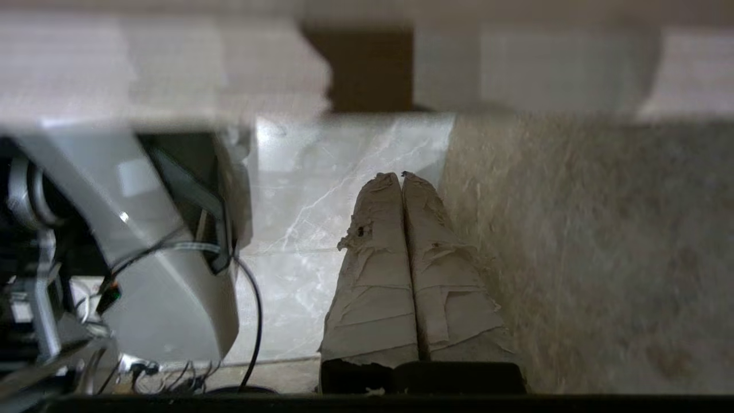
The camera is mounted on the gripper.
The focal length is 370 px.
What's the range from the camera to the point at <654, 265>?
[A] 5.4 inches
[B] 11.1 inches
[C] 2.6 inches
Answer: B
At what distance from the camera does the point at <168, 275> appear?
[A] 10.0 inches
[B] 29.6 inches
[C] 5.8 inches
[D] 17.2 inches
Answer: D
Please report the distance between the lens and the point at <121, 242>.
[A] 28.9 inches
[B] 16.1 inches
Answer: B
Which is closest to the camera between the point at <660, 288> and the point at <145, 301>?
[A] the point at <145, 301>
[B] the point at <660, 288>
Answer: B
